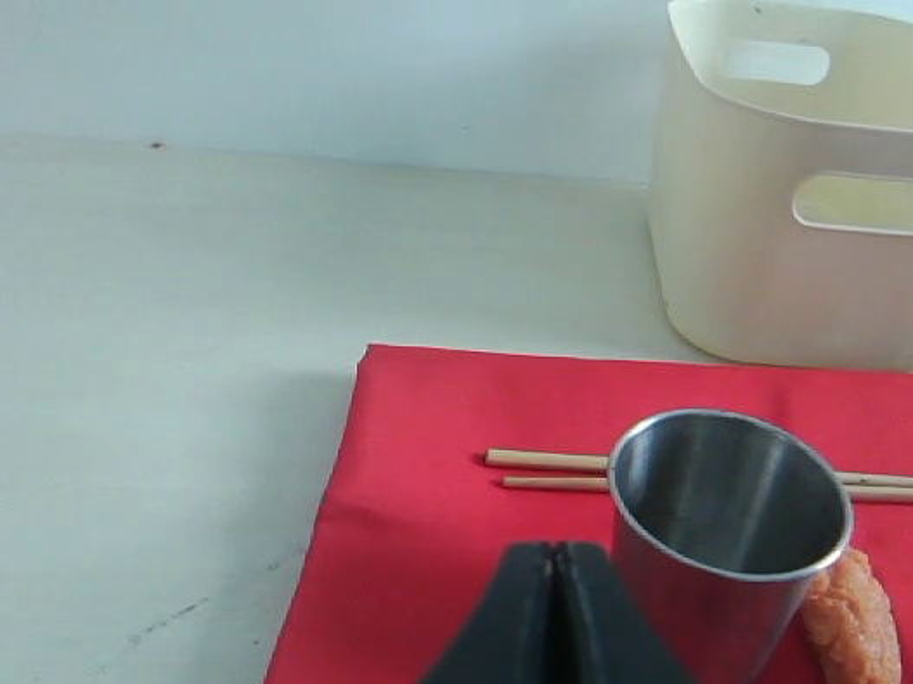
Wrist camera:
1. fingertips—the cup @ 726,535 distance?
About 8.3 in
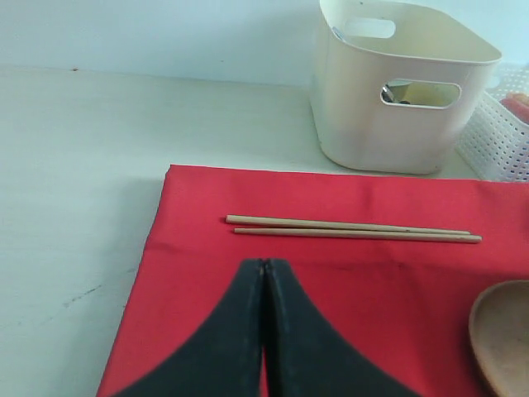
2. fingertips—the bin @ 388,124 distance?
About 13.9 in
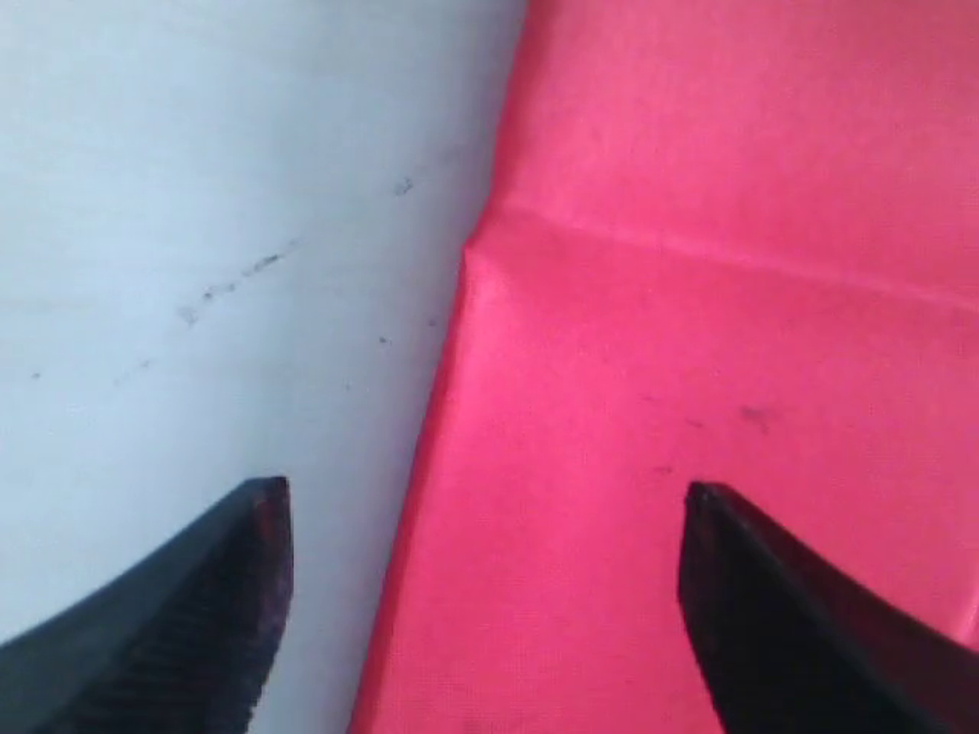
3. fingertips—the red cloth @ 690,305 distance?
About 3.8 in
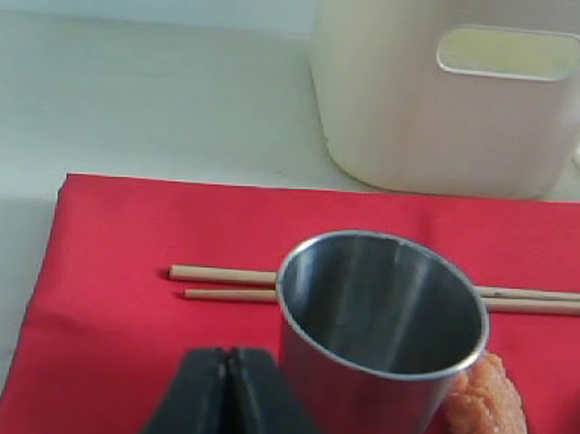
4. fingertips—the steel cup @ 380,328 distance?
About 8.3 in
